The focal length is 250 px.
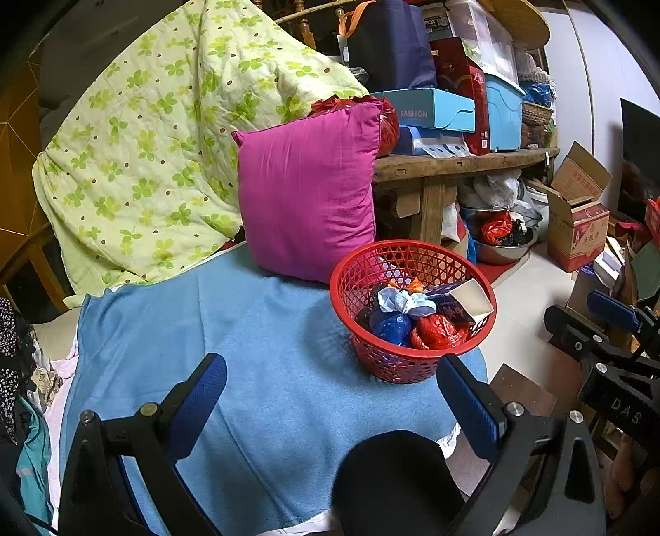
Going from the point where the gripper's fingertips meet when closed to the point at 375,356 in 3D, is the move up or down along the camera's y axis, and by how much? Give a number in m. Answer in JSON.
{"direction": "down", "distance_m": 0.060}

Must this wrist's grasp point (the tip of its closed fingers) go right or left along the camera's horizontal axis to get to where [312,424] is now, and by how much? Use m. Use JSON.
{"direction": "left", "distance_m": 0.025}

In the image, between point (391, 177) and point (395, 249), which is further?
point (391, 177)

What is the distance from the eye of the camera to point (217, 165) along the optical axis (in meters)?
0.82

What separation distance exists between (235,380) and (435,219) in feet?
2.09

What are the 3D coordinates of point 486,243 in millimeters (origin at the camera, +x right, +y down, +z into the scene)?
(791, -202, 1099)

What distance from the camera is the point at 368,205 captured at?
1.432 feet

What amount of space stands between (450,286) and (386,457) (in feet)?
0.76

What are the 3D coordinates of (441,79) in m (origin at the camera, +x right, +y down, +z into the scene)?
(0.357, -0.654, 0.556)

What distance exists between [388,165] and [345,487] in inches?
21.63

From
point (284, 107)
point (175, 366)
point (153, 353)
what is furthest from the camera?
point (284, 107)

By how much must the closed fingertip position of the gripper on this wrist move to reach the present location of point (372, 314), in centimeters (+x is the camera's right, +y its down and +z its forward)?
(5.9, 0.7, 21.1)

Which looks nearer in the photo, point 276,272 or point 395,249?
point 395,249

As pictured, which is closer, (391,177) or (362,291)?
(362,291)

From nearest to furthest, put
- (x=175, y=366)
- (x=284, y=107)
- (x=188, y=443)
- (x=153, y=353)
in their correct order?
(x=188, y=443), (x=175, y=366), (x=153, y=353), (x=284, y=107)

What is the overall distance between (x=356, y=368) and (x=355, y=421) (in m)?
0.09

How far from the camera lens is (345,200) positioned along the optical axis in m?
0.42

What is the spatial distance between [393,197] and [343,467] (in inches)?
22.08

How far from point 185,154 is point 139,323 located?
2.359ft

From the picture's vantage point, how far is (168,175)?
84.3 cm

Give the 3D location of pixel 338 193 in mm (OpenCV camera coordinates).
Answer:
(14, -154, 417)

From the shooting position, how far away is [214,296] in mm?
612

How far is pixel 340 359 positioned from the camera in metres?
0.41

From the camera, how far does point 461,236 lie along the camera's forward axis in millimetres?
857

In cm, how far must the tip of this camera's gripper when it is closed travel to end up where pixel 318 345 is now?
31.9

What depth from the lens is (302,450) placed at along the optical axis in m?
0.29

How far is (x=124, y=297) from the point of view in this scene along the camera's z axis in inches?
24.73
